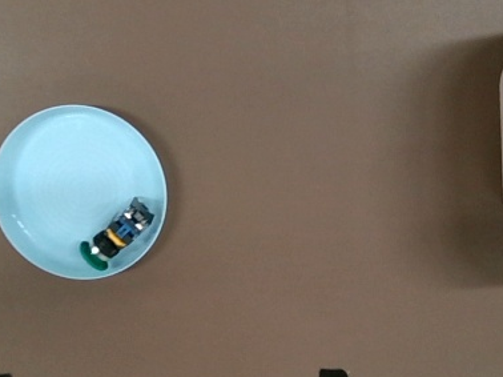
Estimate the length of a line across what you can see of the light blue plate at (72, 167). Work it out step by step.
Physical span ~ 18.3 cm
Edge pixels: (79, 105), (79, 279)
Apparent span = 279 - 105 = 174 px
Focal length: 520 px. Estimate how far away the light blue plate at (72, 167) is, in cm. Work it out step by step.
Distance = focal length * physical span / apparent span = 520 * 18.3 / 174 = 54.7 cm
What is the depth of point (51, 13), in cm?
51.7
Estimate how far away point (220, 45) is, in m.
0.512
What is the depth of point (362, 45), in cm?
50.3
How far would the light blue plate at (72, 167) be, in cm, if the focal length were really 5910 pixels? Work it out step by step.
Distance = focal length * physical span / apparent span = 5910 * 18.3 / 174 = 621.6 cm
